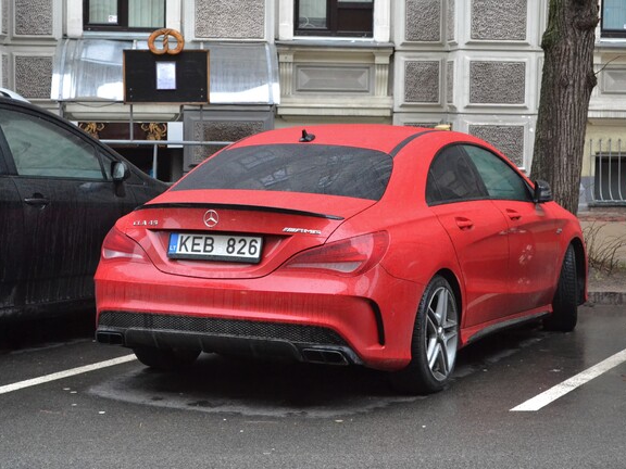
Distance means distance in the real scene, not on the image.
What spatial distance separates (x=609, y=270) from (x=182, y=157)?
7.26 metres

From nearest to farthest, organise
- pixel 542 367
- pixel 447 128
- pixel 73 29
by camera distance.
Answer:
pixel 542 367
pixel 447 128
pixel 73 29

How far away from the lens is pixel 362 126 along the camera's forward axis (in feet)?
23.2

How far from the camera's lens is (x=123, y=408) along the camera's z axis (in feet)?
19.0

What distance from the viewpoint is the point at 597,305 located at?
32.4ft

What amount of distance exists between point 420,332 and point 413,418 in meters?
0.47

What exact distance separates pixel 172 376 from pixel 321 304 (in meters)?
1.43

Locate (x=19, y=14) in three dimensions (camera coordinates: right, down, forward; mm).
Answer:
(-3835, -2871, 15913)

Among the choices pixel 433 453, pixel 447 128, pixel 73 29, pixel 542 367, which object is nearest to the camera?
pixel 433 453

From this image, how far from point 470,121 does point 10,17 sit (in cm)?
612

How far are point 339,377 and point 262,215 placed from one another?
1.28 meters

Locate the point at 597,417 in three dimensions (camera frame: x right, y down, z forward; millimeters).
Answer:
(1330, 857, 5683)

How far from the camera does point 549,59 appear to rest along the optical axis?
1096cm

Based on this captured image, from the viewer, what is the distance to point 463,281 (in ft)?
21.2

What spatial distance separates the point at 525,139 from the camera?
631 inches

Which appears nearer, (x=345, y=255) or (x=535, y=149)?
(x=345, y=255)

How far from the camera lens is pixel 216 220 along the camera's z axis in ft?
19.0

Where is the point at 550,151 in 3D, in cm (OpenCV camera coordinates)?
(215, -75, 1099)

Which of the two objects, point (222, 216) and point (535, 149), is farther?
point (535, 149)

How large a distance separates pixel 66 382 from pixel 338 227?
1813 millimetres

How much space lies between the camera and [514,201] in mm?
7578

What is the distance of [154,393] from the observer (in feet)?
20.2

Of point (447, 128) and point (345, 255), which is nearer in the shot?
point (345, 255)
